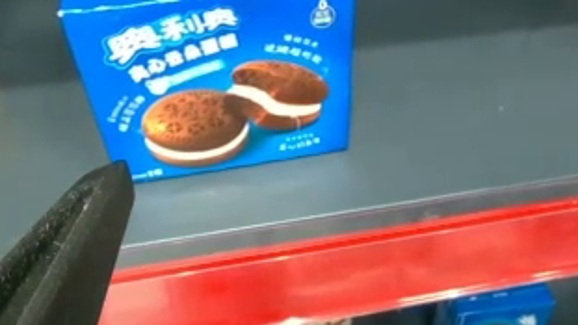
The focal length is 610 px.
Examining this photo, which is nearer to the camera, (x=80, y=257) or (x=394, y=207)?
(x=80, y=257)

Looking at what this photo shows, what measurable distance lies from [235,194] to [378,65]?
12.1 cm

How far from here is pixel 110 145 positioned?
0.27 m

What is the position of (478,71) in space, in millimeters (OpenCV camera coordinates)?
(106, -50, 338)

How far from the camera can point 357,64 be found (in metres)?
0.35

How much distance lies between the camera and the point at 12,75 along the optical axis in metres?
0.36

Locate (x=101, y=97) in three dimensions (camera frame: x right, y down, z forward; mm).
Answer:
(-75, -26, 252)

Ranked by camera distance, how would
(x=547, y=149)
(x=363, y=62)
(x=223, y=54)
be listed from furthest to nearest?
(x=363, y=62), (x=547, y=149), (x=223, y=54)

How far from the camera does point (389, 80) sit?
0.34 metres

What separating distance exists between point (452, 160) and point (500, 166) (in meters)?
0.02

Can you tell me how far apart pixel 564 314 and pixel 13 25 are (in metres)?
0.62

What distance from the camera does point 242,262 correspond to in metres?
0.26

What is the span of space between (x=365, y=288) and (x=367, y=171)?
0.179 feet

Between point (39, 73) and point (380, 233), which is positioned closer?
point (380, 233)

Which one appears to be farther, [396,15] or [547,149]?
[396,15]

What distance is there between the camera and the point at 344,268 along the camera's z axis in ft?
0.88

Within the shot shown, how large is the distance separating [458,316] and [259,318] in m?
0.34

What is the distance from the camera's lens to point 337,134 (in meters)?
0.29

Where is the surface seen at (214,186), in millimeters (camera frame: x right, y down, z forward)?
(-34, 11, 282)

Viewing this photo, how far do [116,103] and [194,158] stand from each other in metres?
0.04

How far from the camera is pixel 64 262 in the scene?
0.10 m

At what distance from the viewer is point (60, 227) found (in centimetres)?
10.4

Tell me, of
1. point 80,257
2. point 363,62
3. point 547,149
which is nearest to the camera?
point 80,257
